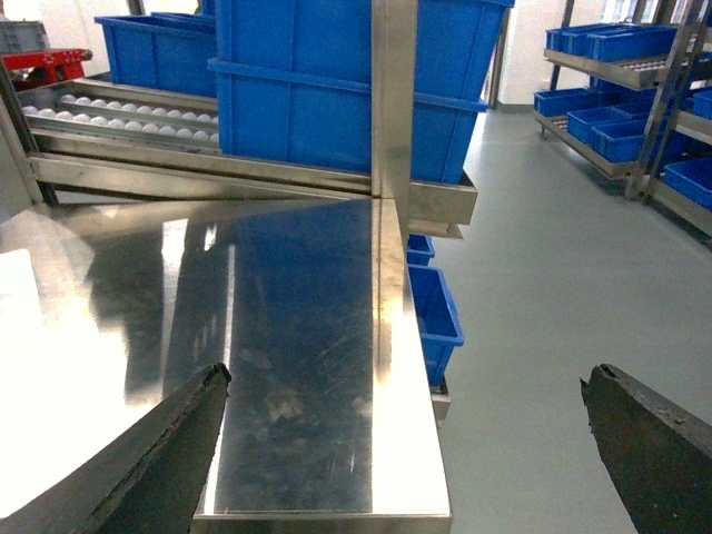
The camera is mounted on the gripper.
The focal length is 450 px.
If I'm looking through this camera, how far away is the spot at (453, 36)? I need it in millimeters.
approx. 702 mm

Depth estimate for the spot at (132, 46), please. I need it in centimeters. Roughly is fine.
approx. 113 cm

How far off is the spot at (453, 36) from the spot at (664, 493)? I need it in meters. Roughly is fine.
approx. 0.76 m

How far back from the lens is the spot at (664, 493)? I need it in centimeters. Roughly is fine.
approx. 8 cm

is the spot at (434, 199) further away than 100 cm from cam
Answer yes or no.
no

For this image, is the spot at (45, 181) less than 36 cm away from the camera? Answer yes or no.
no

